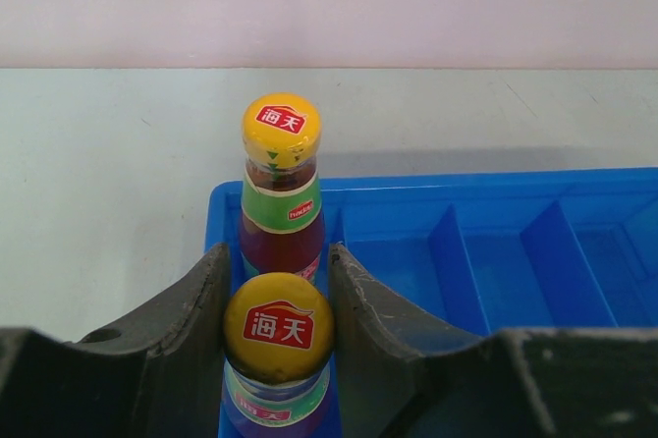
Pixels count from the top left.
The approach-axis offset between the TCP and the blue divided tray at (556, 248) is 9.3 cm.
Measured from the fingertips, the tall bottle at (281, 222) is 5.9 cm away.
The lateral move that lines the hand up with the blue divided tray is 20.7 cm to the right.
